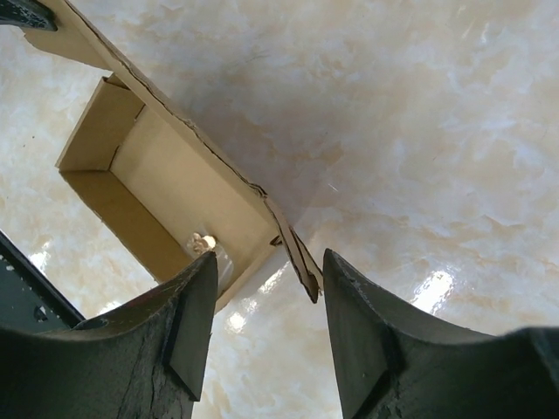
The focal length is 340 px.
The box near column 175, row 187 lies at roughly 31.9 cm from the camera.
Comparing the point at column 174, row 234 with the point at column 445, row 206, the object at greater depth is the point at column 174, row 234.
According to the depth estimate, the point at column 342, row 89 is 28.4 cm from the camera.
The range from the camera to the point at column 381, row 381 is 7.0 cm.
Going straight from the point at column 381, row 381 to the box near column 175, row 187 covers 28.2 cm.
